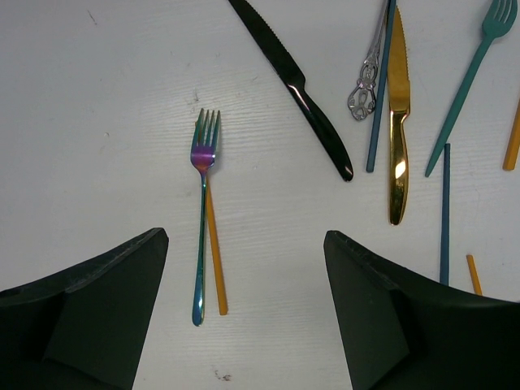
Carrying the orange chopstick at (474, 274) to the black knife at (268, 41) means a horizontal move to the left in the frame.
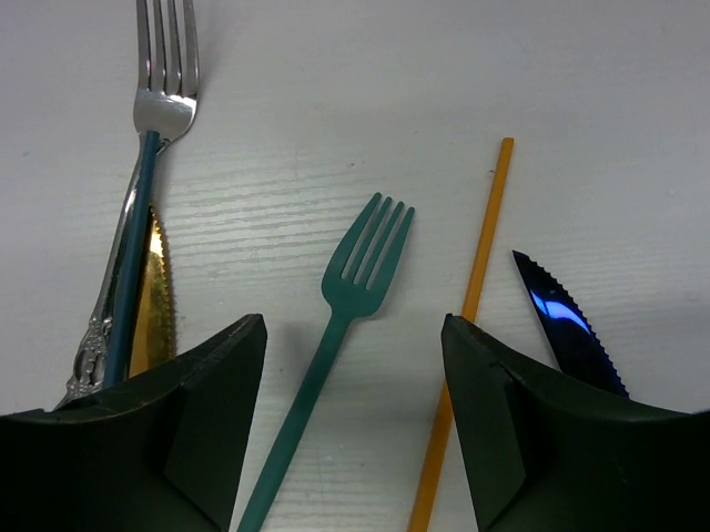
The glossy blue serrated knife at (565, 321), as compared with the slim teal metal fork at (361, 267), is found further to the right in the image.
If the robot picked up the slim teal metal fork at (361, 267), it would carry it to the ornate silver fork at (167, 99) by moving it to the left in the frame.
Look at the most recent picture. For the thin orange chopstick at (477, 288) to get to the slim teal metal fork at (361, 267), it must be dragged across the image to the left.
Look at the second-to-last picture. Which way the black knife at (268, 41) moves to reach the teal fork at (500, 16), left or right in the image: right.
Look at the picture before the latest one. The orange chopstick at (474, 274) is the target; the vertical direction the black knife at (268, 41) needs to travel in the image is down.
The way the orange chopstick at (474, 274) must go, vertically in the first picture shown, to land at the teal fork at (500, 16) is up.
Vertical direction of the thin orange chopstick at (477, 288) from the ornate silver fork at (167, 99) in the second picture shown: down
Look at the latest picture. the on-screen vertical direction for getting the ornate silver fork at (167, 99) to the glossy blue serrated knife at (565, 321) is down
